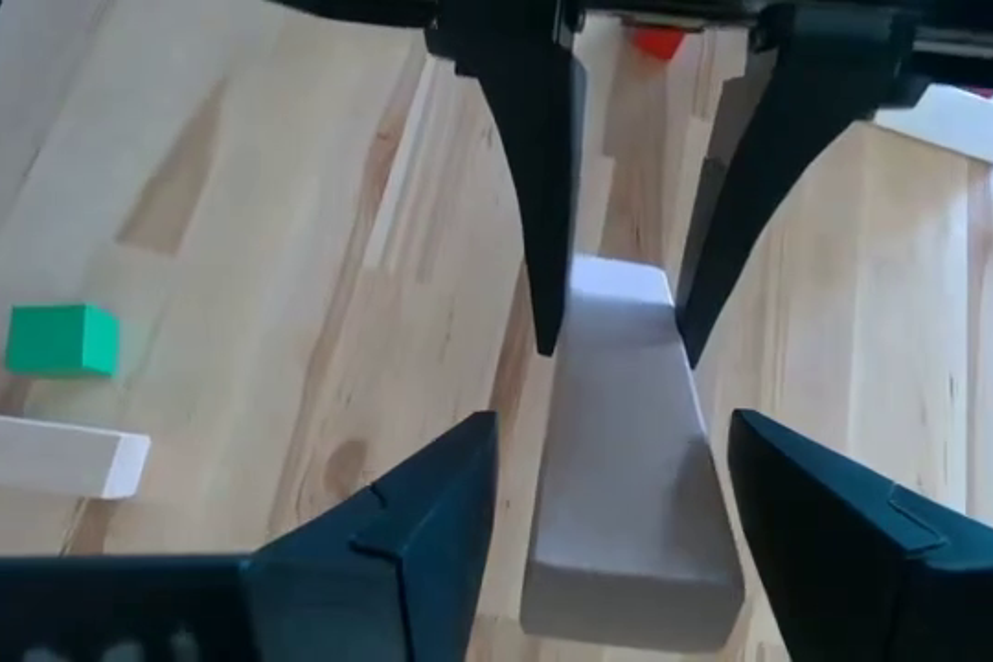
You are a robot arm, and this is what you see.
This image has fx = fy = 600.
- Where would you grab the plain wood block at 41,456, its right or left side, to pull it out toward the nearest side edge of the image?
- left
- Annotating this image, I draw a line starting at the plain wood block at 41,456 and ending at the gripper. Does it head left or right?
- right
